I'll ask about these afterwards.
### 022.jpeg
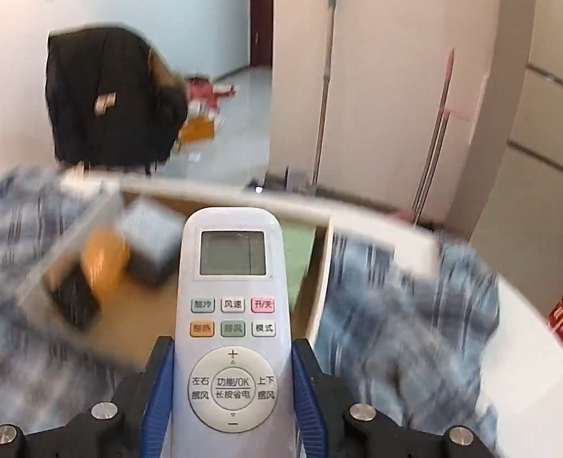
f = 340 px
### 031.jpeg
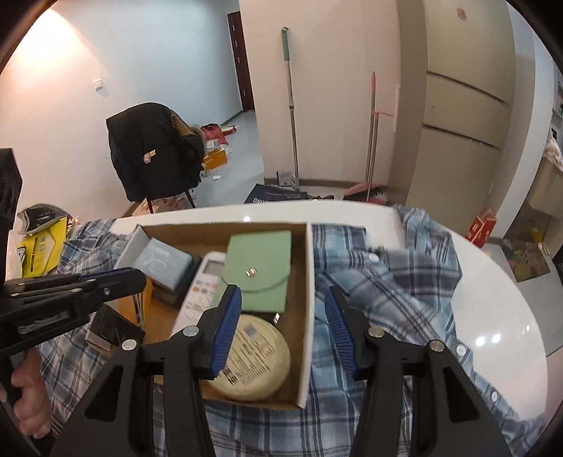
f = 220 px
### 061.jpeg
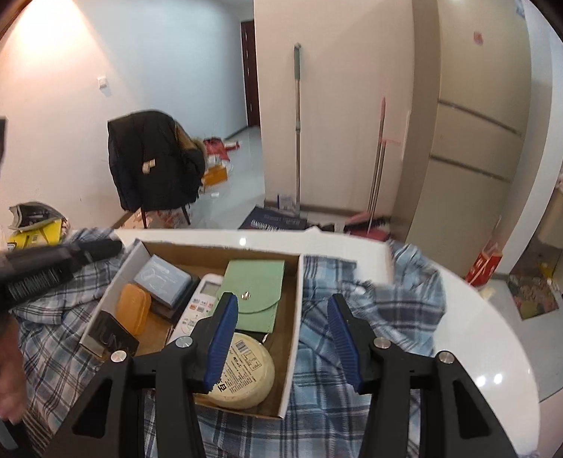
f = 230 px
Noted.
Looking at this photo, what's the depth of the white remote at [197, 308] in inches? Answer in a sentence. I'd say 9.5 inches.
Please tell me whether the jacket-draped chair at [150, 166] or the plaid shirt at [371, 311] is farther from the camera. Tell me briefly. the jacket-draped chair
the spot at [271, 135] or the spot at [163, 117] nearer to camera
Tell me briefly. The spot at [163, 117], it seems.
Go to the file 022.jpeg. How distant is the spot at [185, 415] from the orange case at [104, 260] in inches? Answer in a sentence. The distance is about 8.9 inches.
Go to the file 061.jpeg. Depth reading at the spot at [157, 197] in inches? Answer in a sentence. It's about 50.6 inches away.
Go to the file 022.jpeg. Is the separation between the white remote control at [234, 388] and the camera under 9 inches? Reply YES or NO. YES
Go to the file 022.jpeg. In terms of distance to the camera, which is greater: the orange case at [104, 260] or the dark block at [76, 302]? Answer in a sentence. That's the orange case.
